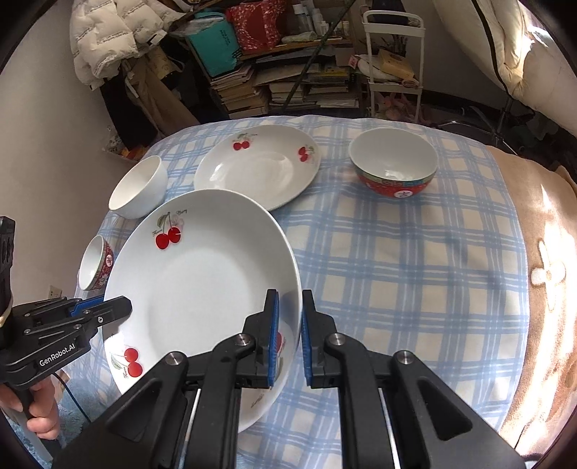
What's the distance from my viewpoint to the red patterned bowl at [395, 166]?

~270 mm

When you look at this photo, can you tell me which of the two, the spot at [173, 320] or the spot at [368, 340], is positioned farther away from the camera that took it?

the spot at [368, 340]

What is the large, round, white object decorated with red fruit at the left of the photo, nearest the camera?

A plate

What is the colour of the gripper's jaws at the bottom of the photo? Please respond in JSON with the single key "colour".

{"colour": "black"}

distance camera the blue plaid tablecloth at [397, 271]

~214 mm

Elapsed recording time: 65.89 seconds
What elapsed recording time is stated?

The stated elapsed recording time is 65.89 seconds.

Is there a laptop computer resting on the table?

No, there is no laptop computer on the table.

